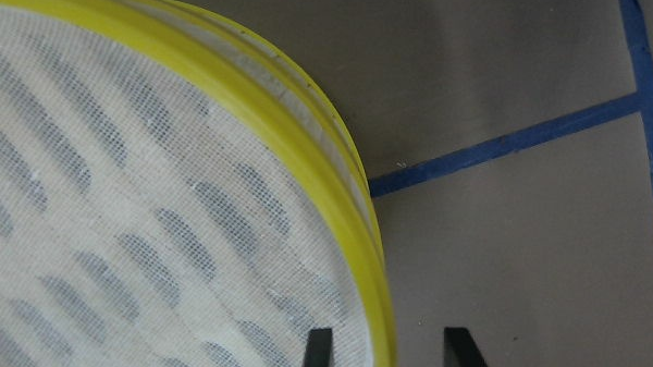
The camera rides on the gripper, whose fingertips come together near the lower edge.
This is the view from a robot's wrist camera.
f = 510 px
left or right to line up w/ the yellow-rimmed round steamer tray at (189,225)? left
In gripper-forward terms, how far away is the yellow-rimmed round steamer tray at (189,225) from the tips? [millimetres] Something like 12 millimetres.
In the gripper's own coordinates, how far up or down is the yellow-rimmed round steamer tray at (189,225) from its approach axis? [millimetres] Shift 40 millimetres up.
